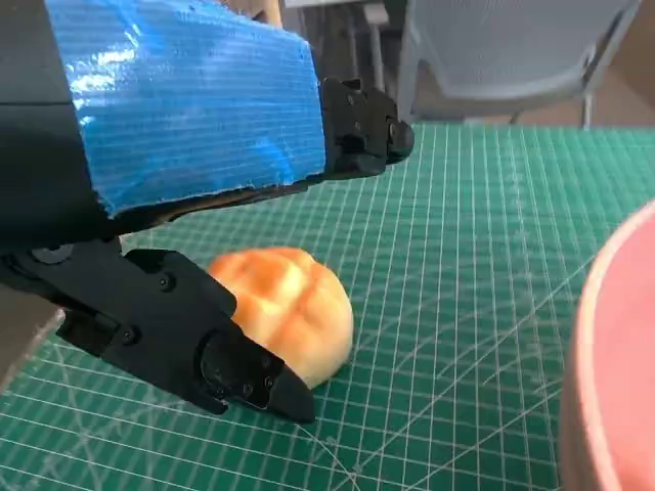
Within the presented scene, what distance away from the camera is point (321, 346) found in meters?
0.152

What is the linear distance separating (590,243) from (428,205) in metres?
0.095

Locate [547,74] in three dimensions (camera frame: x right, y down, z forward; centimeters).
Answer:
(38.7, -30.5, 69.7)

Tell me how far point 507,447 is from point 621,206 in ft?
0.572

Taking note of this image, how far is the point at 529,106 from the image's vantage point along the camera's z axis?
2.424 ft

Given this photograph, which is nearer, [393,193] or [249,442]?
[249,442]

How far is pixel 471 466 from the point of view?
0.515 ft

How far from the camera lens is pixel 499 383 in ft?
0.587

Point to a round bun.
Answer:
(284, 309)

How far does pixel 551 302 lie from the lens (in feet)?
0.669

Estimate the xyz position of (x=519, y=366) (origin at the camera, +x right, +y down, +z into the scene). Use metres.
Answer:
(0.089, 0.054, 0.183)

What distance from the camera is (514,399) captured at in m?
0.173

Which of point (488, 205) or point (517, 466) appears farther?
point (488, 205)

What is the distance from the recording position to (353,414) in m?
0.176

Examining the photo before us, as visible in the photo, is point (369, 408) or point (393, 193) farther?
point (393, 193)

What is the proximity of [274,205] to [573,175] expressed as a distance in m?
0.205

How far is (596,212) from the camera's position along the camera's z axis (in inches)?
9.59

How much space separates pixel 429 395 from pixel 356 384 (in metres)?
0.033
